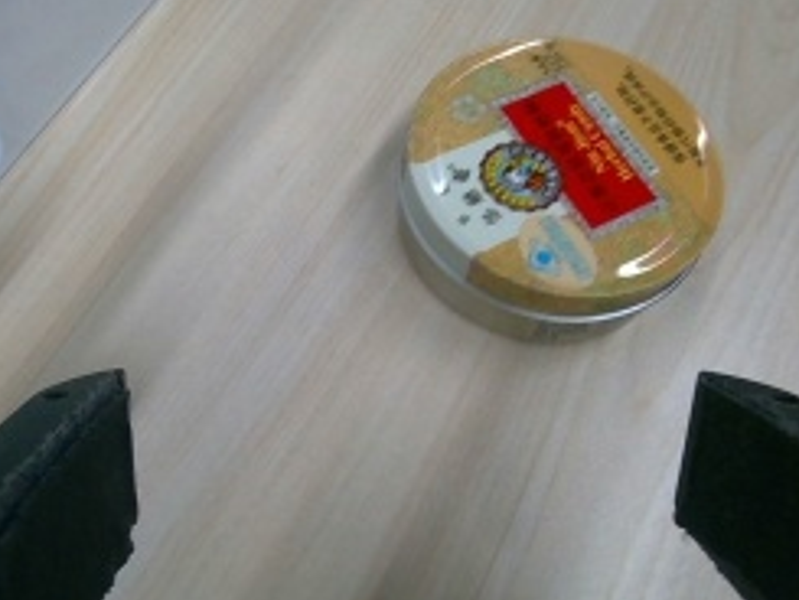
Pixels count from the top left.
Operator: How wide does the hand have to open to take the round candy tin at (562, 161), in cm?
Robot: About 6.9 centimeters.
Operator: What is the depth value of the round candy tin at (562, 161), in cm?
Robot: 15.5 centimeters, roughly.
